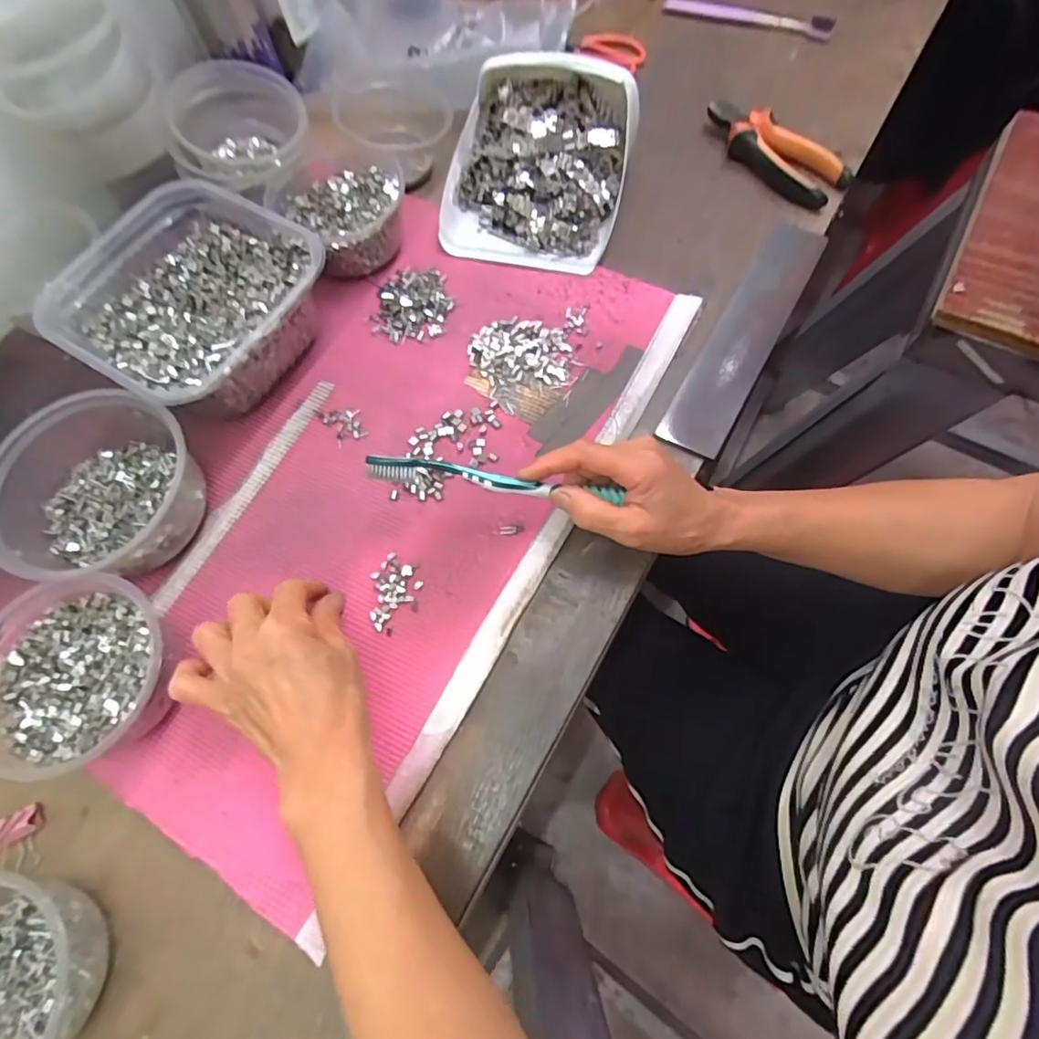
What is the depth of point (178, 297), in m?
0.422
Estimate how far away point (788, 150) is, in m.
0.528
